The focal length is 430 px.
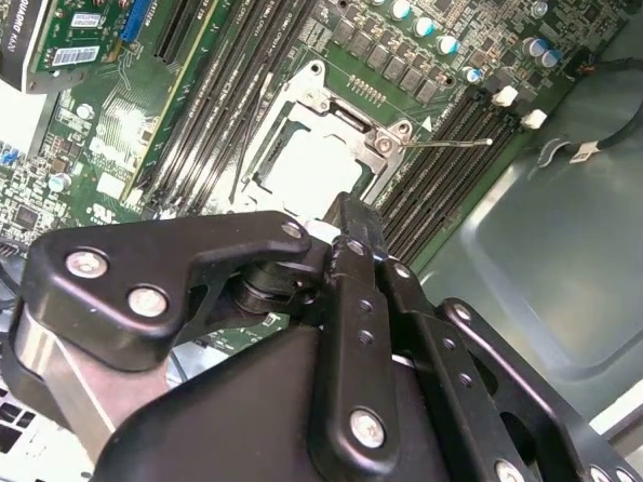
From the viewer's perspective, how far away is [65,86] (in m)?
0.189

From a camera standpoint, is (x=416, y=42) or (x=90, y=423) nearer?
(x=90, y=423)

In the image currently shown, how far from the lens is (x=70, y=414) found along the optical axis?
6.6 centimetres

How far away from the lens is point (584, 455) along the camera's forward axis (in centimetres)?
8.4

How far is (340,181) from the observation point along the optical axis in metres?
0.239

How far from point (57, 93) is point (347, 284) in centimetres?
21.1

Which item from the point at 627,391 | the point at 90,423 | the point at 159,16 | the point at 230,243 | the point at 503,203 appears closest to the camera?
the point at 90,423

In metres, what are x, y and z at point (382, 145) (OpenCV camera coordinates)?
(0.033, -0.052, 0.233)

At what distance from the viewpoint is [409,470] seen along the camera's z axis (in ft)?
0.217

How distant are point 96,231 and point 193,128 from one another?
0.166 metres

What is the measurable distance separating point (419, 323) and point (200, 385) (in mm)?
53

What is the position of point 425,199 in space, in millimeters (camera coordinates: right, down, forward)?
(61, -24, 251)

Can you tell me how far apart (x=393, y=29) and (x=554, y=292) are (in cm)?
14.5

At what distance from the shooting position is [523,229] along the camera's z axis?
21.3 centimetres

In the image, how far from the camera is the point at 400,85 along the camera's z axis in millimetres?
220

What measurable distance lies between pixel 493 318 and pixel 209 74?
0.603 feet

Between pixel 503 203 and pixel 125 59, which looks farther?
pixel 503 203

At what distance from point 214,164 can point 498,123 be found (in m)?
0.158

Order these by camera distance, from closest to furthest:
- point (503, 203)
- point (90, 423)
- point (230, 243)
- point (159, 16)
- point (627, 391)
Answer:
point (90, 423) → point (230, 243) → point (627, 391) → point (159, 16) → point (503, 203)

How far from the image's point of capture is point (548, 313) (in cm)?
17.2

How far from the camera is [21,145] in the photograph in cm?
22.8

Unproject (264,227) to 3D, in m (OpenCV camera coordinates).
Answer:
(-0.014, -0.003, 0.107)
